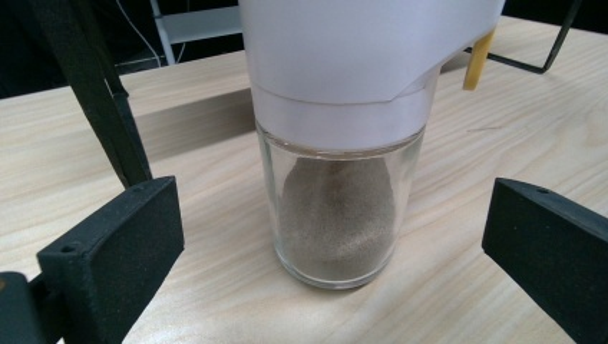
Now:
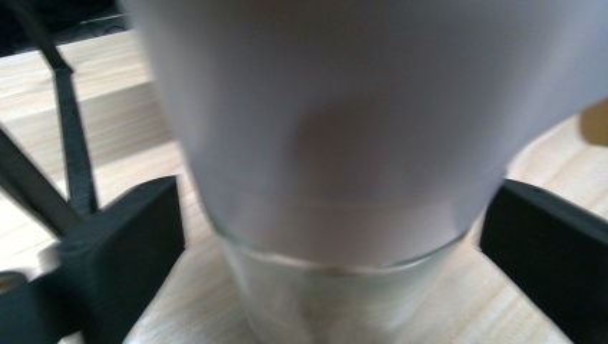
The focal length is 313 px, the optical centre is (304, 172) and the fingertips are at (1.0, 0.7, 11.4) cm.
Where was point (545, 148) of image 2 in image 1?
[514, 151]
